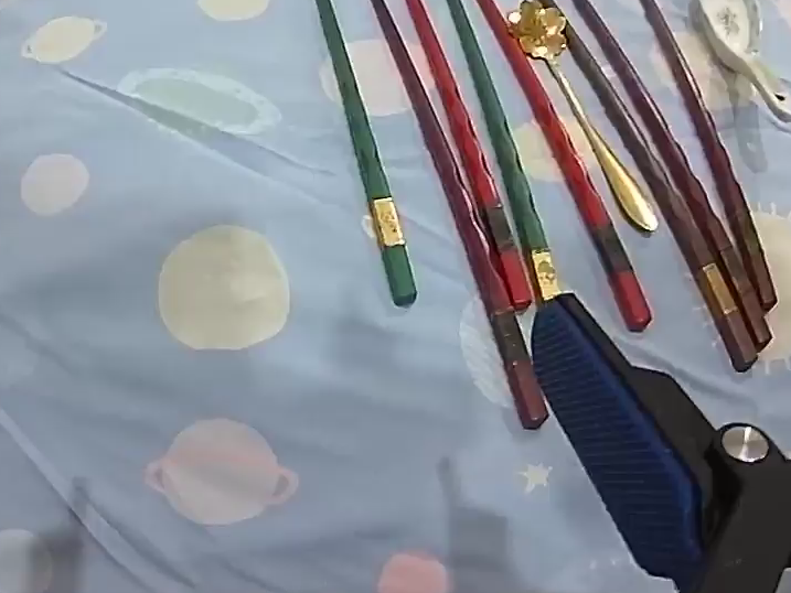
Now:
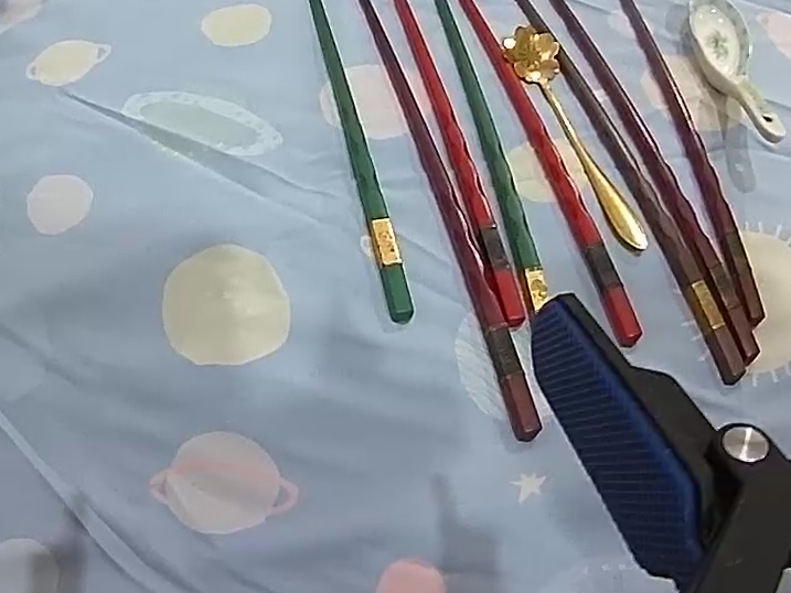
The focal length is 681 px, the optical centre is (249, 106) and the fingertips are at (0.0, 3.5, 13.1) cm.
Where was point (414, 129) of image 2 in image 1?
[417, 105]
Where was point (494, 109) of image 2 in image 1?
[499, 85]
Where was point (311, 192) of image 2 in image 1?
[312, 170]
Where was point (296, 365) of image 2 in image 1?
[295, 350]
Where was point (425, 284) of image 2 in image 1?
[428, 266]
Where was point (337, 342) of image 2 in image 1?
[338, 326]
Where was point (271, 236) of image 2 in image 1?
[271, 216]
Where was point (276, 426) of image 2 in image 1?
[274, 412]
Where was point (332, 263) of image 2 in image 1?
[333, 244]
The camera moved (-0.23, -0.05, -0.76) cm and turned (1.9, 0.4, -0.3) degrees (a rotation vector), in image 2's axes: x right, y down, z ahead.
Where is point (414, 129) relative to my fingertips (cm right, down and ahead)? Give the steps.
Match in image 1: (417, 105)
Lens distortion: small
Without the rotation = (417, 105) rotated by (-1.9, -0.4, 0.3) degrees = (412, 128)
Disparity in x = 412 − 414 = -2 px, too small to triangulate
Depth ≈ 27.6 cm
Right of the camera = (x − centre x) × depth / focal length = (414 − 249) × 27.6 / 681 = 6.7 cm
Down from the camera = (y − centre y) × depth / focal length = (129 − 106) × 27.6 / 681 = 0.9 cm
From the fingertips = (right, down, depth) − fingertips = (6.7, 0.9, 27.6) − (0.0, 3.5, 13.1) = (6.7, -2.6, 14.5) cm
If I closed now, would that point be between the fingertips? no
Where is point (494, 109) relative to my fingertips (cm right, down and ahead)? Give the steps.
Match in image 1: (499, 85)
Lens distortion: small
Without the rotation = (499, 85) rotated by (-1.9, -0.4, 0.3) degrees = (494, 109)
Disparity in x = 494 − 494 = 0 px, too small to triangulate
Depth ≈ 28.0 cm
Right of the camera ≈ 10.6 cm
Down from the camera ≈ 0.2 cm
From the fingertips = (right, down, depth) − fingertips = (10.6, 0.2, 28.0) − (0.0, 3.5, 13.1) = (10.6, -3.3, 14.9) cm
If I closed now, would that point be between the fingertips? no
